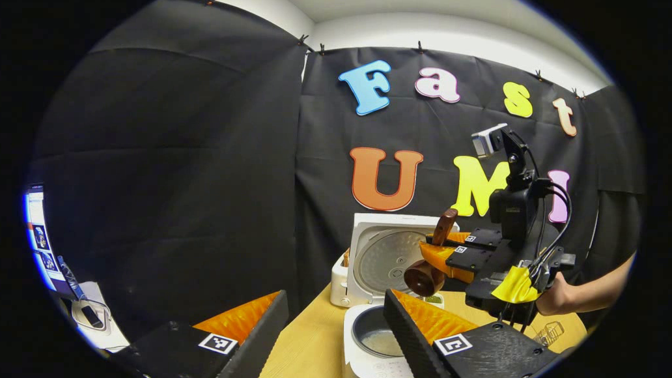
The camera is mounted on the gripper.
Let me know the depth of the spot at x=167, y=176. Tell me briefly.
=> The spot at x=167, y=176 appears at a camera distance of 48.7 cm.
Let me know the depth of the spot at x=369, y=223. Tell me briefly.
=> The spot at x=369, y=223 appears at a camera distance of 37.3 cm.
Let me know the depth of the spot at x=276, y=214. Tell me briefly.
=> The spot at x=276, y=214 appears at a camera distance of 85.6 cm.
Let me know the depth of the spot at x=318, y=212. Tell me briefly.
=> The spot at x=318, y=212 appears at a camera distance of 94.5 cm.
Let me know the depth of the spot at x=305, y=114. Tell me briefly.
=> The spot at x=305, y=114 appears at a camera distance of 94.6 cm.
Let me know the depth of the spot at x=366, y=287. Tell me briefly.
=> The spot at x=366, y=287 appears at a camera distance of 42.9 cm.
